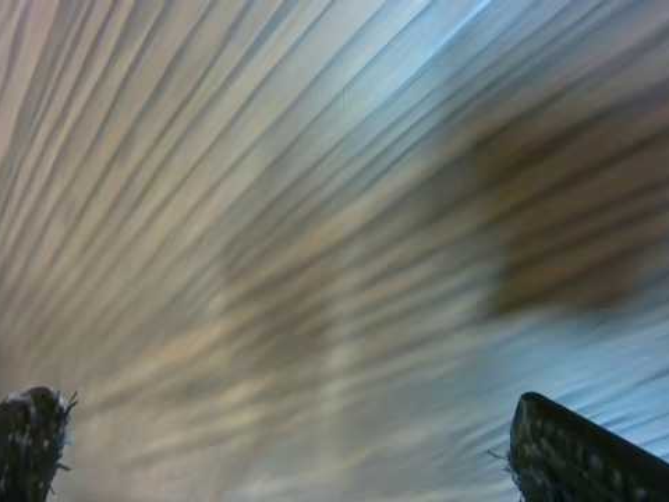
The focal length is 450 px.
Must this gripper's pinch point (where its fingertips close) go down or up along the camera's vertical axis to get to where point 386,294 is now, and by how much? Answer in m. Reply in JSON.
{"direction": "up", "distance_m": 0.022}

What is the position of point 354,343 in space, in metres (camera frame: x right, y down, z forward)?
(0.006, 0.028, 0.140)

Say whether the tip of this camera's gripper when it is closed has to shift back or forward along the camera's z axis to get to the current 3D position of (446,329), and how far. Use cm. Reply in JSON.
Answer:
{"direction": "forward", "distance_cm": 3.4}

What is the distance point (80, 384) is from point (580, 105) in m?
0.216

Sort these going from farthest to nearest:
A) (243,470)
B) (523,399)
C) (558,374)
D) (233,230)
(243,470)
(233,230)
(558,374)
(523,399)

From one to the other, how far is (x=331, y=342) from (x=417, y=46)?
0.087 meters

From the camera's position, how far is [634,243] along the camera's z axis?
0.351 ft

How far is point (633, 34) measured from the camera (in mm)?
96

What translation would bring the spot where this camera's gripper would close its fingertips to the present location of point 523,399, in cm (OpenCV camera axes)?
(4.8, -0.3, 0.3)

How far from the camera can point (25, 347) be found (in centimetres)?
20.5

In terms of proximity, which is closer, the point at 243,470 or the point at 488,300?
the point at 488,300

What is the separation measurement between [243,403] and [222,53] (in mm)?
119

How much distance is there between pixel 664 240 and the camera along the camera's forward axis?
10.5 centimetres

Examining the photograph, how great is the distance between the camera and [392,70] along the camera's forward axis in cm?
11.2

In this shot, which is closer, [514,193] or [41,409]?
[41,409]

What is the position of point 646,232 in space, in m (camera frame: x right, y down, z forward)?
(0.068, -0.004, 0.106)

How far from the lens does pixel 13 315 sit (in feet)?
0.657

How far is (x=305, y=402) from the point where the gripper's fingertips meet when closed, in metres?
0.062

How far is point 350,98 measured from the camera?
118 millimetres

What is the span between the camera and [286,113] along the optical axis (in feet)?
0.410

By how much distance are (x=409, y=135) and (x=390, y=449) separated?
9.9 cm

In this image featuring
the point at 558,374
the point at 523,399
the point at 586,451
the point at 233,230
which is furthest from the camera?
the point at 233,230

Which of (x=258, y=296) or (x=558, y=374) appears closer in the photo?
(x=558, y=374)

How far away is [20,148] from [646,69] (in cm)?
19.8

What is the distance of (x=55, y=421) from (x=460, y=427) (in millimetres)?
108

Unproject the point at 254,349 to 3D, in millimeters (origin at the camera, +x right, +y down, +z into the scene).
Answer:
(-28, 34, 155)

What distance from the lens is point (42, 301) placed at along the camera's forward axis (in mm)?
190
